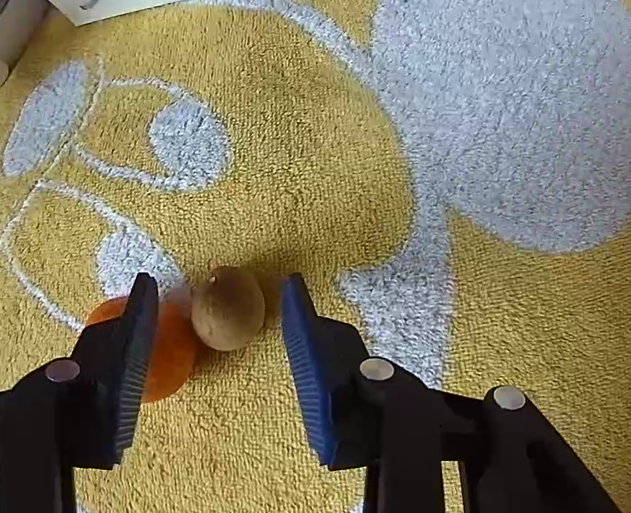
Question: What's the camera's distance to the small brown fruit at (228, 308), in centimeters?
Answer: 13.9

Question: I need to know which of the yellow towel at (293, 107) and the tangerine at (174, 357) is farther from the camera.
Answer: yellow towel

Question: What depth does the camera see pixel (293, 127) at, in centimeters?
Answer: 16.7

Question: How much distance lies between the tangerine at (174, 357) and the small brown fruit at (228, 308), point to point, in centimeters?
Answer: 2.4

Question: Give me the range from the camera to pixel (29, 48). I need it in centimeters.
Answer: 21.4

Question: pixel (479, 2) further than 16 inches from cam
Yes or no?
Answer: No

